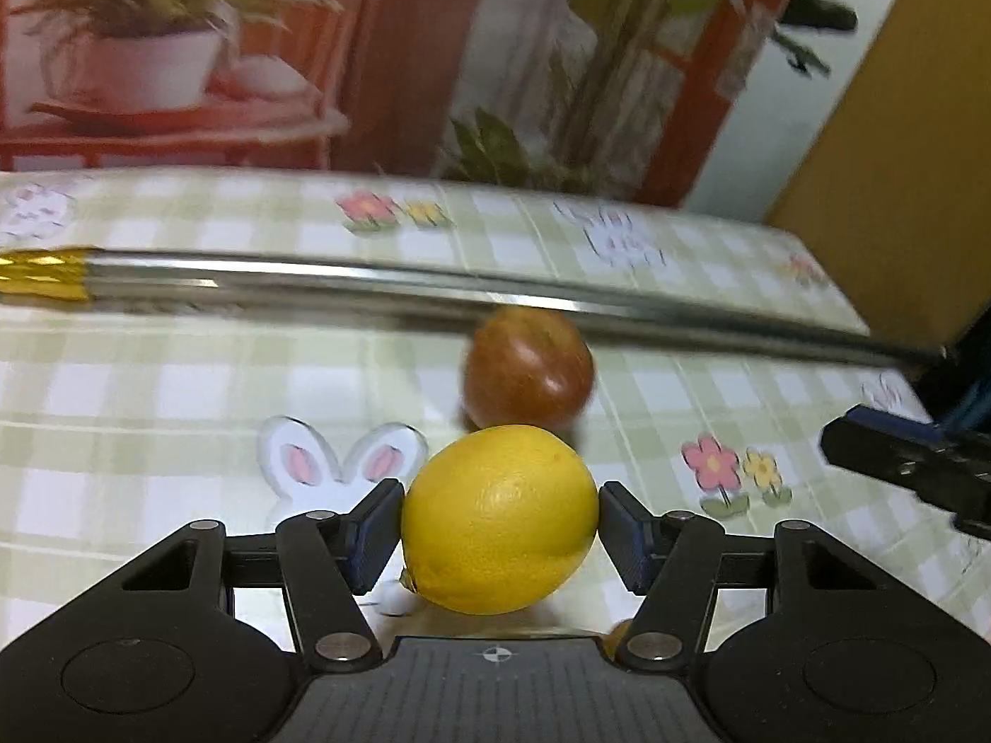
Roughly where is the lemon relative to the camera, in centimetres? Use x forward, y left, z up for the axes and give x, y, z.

(12.4, -0.1, -3.5)

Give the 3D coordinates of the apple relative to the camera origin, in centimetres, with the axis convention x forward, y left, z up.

(21.9, -1.3, 0.0)

